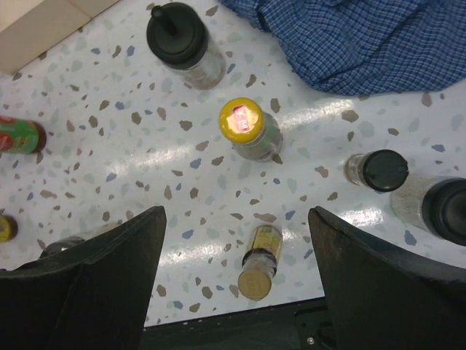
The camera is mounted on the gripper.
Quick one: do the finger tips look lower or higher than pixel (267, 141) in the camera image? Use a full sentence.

The finger tips are lower in the camera image.

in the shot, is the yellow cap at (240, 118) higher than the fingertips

Yes.

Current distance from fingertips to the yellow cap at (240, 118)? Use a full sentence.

The gap between the jaw tips and the yellow cap at (240, 118) is about 0.082 m.

